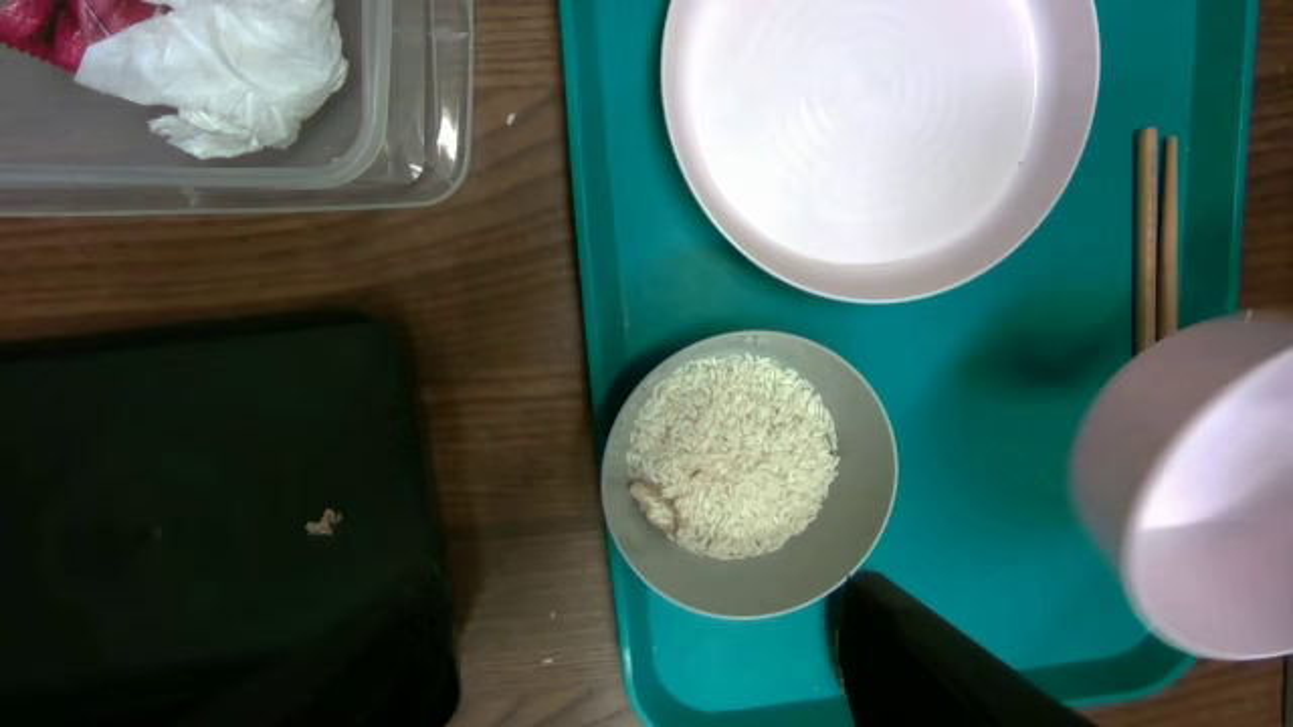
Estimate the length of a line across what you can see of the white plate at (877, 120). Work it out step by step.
Physical size ≈ 17.6 cm
Edges: (675, 151), (1081, 151)
Size in the image = 1081 - 675 = 406 px
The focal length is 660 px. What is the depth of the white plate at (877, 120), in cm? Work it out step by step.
Depth = focal length × physical size / size in the image = 660 × 17.6 / 406 = 28.6 cm
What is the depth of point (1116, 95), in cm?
29.8
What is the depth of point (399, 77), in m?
0.271
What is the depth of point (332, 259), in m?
0.282
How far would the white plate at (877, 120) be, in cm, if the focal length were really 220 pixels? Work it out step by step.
Depth = focal length × physical size / size in the image = 220 × 17.6 / 406 = 9.5 cm
